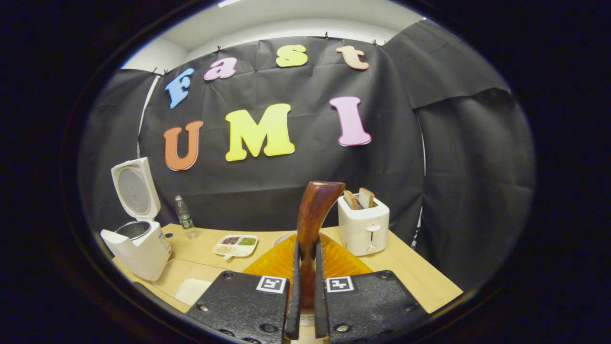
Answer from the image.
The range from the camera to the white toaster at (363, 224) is 35.3 cm.
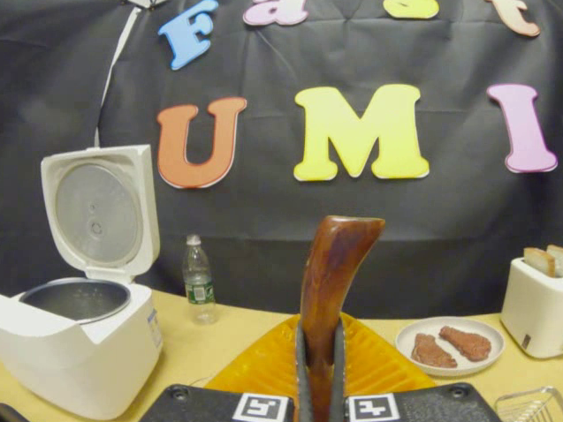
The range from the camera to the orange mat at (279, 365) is 9.5 cm.
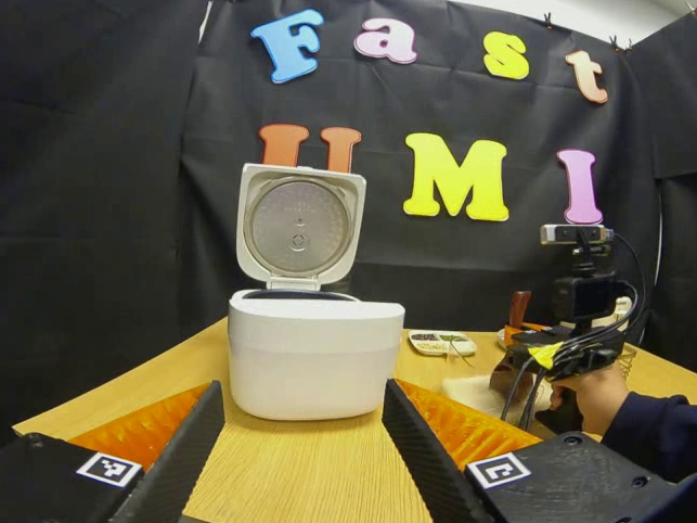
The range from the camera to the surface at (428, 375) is 58.9 cm.
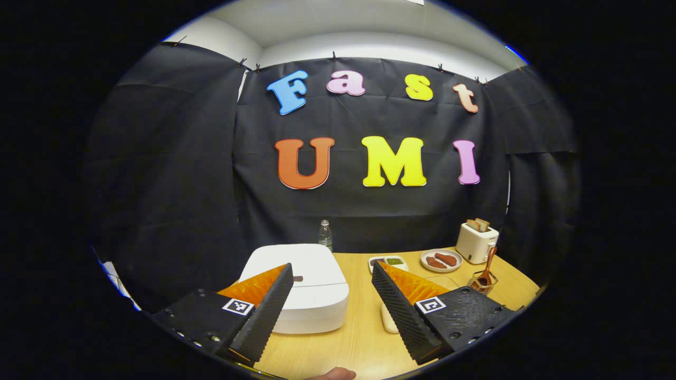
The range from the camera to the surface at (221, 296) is 6.2 cm.
